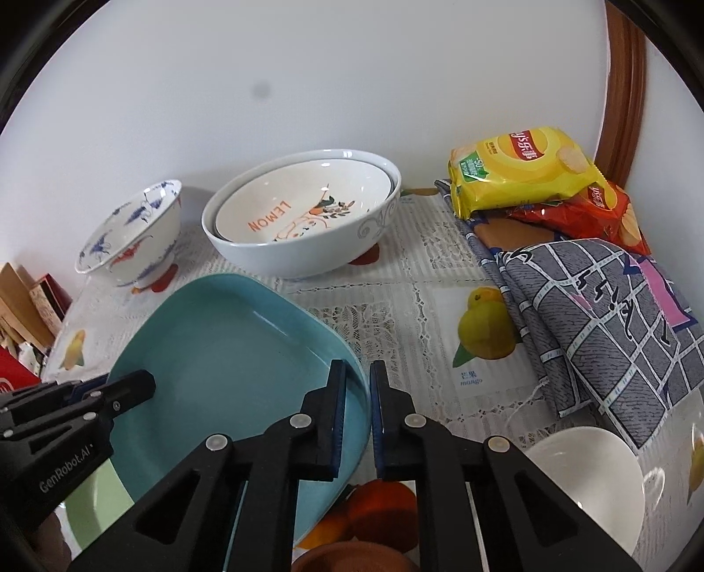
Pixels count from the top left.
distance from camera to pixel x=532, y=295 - 0.16 meters
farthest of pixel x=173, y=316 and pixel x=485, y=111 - Pixel x=485, y=111
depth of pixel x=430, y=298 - 0.22 meters
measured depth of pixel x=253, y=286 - 0.14 meters
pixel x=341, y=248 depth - 0.20 meters
